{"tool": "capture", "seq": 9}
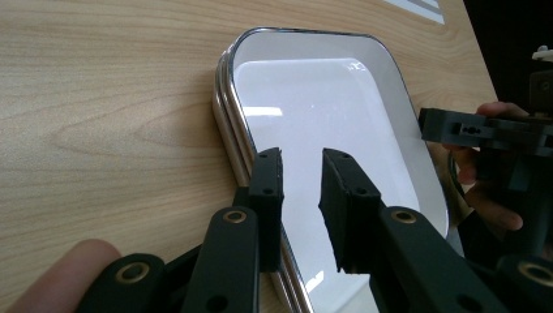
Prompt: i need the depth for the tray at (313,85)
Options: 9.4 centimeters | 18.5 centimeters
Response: 18.5 centimeters

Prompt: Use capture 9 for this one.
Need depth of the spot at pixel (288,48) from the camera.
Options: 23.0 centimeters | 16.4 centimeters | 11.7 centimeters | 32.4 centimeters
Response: 16.4 centimeters

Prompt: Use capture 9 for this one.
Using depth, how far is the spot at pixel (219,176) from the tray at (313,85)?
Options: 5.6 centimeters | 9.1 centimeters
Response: 9.1 centimeters

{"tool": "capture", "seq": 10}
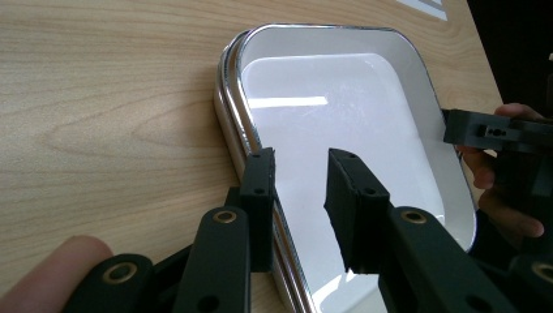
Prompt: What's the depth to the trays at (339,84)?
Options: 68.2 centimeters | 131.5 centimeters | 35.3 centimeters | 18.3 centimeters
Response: 18.3 centimeters

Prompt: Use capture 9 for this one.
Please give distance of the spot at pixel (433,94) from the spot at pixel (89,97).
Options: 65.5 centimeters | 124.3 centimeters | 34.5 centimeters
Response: 34.5 centimeters

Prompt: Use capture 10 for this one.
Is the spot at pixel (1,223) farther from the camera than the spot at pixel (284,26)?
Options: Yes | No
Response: No

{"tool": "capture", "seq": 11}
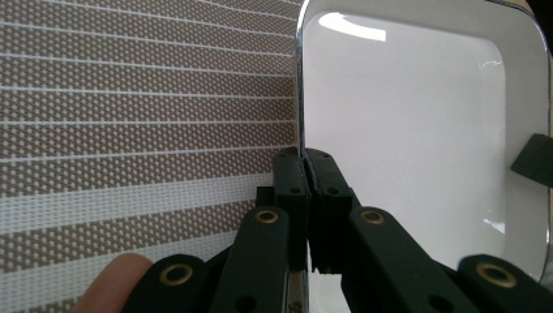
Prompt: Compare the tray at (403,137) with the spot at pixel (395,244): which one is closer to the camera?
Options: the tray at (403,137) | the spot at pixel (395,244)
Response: the spot at pixel (395,244)

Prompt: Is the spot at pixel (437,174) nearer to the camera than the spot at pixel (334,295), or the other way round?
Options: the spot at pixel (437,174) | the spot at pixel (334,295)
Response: the spot at pixel (334,295)

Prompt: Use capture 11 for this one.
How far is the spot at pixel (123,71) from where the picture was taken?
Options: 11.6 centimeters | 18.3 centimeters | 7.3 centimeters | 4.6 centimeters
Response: 11.6 centimeters

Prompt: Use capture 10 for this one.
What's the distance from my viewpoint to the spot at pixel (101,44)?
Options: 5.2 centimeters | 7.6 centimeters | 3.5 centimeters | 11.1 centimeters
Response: 11.1 centimeters

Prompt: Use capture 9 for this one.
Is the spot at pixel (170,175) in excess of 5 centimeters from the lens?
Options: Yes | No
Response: Yes

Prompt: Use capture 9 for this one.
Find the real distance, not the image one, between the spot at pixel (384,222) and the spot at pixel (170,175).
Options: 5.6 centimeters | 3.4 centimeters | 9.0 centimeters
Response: 9.0 centimeters

